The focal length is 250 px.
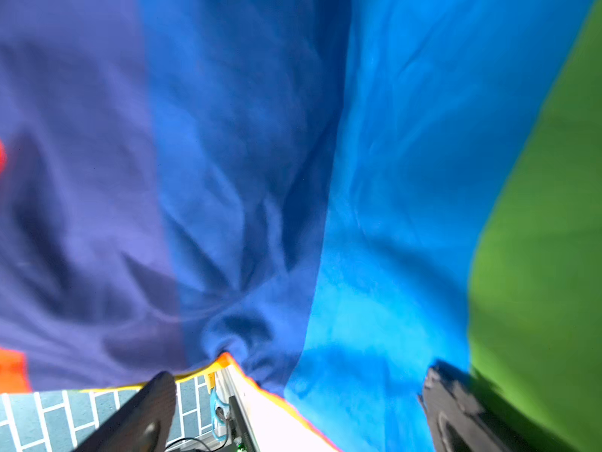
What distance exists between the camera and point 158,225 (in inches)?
3.48

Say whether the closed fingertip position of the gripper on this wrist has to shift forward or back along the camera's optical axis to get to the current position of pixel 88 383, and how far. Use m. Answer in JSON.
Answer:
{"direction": "forward", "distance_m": 0.025}

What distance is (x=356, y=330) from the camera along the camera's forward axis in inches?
4.48

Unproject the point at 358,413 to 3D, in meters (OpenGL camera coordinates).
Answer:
(0.026, -0.082, -0.116)

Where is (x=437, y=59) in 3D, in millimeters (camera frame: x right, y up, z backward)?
(38, 43, -73)

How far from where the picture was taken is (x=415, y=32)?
0.07 meters

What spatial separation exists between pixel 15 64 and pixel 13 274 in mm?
62

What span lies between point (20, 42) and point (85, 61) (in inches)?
0.57

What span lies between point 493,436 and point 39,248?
0.485 feet

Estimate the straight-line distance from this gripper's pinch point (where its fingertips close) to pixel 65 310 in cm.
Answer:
8.9

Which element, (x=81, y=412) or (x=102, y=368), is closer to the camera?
(x=102, y=368)

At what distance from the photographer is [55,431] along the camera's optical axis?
18.88 inches

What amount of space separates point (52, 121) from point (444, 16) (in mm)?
111

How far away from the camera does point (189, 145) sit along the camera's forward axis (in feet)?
0.26

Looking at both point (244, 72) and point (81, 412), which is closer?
point (244, 72)

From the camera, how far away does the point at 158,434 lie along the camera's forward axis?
0.08 m

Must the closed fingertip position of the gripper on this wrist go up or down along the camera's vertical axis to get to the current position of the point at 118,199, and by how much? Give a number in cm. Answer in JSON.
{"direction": "up", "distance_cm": 6.1}

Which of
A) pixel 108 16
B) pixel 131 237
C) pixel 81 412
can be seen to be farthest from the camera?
pixel 81 412

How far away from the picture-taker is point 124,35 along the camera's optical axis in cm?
6.8

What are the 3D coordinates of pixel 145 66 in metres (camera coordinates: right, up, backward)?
(-0.043, 0.042, -0.071)

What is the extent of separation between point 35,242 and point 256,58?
0.307 ft

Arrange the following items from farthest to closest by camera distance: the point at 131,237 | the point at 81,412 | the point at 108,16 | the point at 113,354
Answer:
1. the point at 81,412
2. the point at 113,354
3. the point at 131,237
4. the point at 108,16

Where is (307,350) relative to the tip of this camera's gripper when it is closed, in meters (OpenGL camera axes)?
(0.007, -0.009, -0.040)

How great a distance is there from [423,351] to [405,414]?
0.03m

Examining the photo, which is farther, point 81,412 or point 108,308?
point 81,412

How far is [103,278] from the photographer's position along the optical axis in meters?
0.10

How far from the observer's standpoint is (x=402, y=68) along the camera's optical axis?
8.0 centimetres
